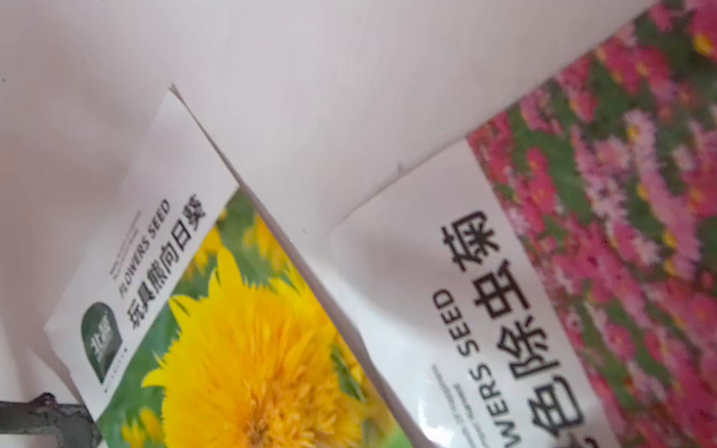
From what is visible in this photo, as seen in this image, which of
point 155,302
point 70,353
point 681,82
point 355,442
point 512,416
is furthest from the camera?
point 70,353

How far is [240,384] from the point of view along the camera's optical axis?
0.151 metres

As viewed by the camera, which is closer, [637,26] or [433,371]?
[637,26]

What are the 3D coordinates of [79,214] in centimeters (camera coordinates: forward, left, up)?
(19.7, 11.0, 0.4)

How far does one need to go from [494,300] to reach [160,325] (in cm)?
11.5

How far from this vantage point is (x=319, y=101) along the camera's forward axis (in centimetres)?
12.6

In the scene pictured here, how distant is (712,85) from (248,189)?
0.108 metres

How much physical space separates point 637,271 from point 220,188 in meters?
0.108

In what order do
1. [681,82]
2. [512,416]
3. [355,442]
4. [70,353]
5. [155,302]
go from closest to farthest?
1. [681,82]
2. [512,416]
3. [355,442]
4. [155,302]
5. [70,353]

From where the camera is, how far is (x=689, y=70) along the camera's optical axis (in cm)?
8.5

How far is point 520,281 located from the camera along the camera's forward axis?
0.103 metres

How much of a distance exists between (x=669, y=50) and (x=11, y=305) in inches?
10.63

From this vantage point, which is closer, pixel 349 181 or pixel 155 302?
pixel 349 181

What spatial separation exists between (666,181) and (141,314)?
0.160 metres

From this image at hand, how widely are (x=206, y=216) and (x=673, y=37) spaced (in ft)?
0.405

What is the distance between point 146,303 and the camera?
0.176 m

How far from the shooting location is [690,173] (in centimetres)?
8.6

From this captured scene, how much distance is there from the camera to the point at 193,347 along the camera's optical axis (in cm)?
16.3

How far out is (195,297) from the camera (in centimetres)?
16.0

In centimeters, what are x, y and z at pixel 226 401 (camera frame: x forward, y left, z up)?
(15.5, 4.0, -4.9)

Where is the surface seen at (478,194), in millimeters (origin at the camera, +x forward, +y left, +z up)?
(106, -24, 6)

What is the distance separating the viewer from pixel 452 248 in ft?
0.363

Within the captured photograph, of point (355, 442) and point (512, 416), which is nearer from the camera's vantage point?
point (512, 416)
